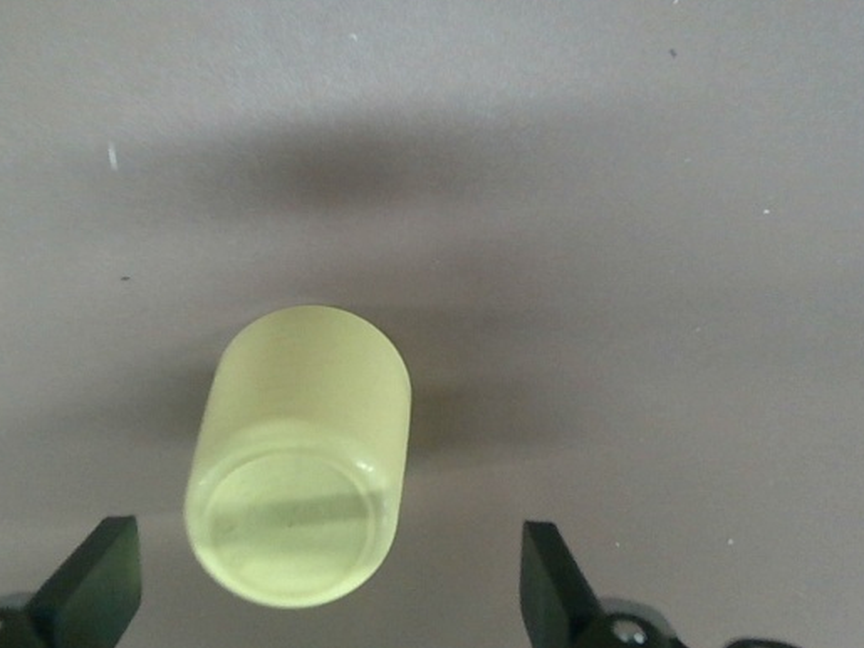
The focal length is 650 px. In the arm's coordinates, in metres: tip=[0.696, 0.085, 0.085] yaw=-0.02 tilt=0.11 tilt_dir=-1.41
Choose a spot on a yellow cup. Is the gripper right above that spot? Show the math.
Yellow cup: pixel (299, 460)
Spot straight below the gripper: (338, 523)
Error right in the picture ≈ -0.009 m
Error up in the picture ≈ 0.019 m
Picture right, in the arm's axes = (cos(yaw), sin(yaw)) = (cos(-0.02), sin(-0.02)) = (1.000, -0.020)
Picture up, in the arm's axes = (-sin(yaw), cos(yaw)) = (0.020, 1.000)
Move = error right × picture right + error up × picture up = -0.009 × (1.000, -0.020) + 0.019 × (0.020, 1.000) = (-0.009, 0.019) m
Goal = tip + move = (0.696, 0.085) + (-0.009, 0.019) = (0.687, 0.104) m
Distance to move = √((-0.009)² + 0.019²) = 0.021 m
Lined up (within 0.02 m)? 0.021 ≥ 0.02, so no
